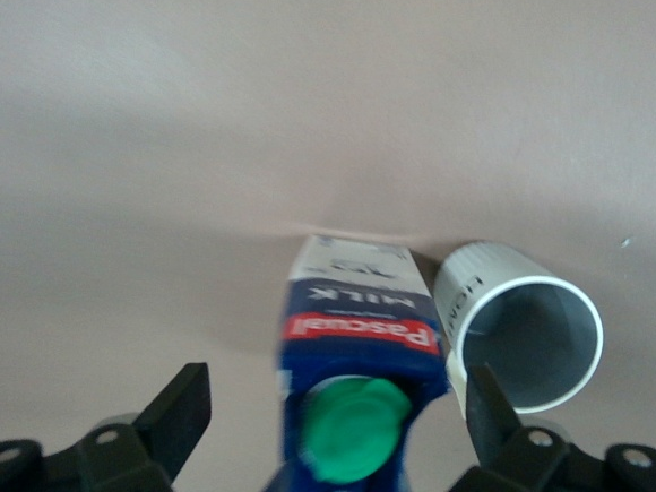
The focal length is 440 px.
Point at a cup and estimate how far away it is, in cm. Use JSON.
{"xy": [523, 331], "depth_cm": 31.3}
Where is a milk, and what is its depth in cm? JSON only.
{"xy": [359, 341], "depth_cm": 19.6}
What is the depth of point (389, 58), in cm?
30.0
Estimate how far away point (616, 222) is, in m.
0.33
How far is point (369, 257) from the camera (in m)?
0.30
